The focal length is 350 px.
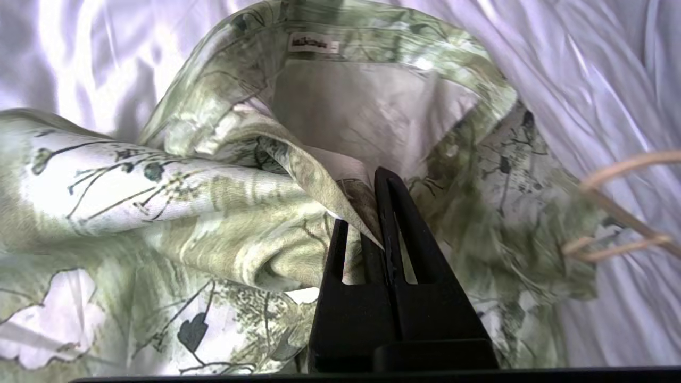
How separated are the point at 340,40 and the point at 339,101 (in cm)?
5.2

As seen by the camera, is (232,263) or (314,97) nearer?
(232,263)

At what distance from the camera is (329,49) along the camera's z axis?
0.944 feet

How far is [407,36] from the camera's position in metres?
0.281

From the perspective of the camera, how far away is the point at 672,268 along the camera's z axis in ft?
1.366

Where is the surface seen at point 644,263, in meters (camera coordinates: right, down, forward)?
(0.359, 0.079, 0.400)

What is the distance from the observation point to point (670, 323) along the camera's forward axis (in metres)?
0.388

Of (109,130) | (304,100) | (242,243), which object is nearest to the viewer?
(242,243)

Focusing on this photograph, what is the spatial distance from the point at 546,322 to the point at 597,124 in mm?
274

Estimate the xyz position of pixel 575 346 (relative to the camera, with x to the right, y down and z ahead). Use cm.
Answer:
(23.3, 14.8, 33.4)

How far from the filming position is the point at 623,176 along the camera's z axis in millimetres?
423

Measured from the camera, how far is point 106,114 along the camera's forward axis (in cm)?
23.6

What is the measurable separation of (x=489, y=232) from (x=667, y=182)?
0.345m

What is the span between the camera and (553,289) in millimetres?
326

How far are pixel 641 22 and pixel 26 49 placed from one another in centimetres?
76.5

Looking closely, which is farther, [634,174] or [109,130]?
[634,174]

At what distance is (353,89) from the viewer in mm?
291

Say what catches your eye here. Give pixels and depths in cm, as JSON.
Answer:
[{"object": "small label", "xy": [312, 42], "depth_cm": 28.3}]
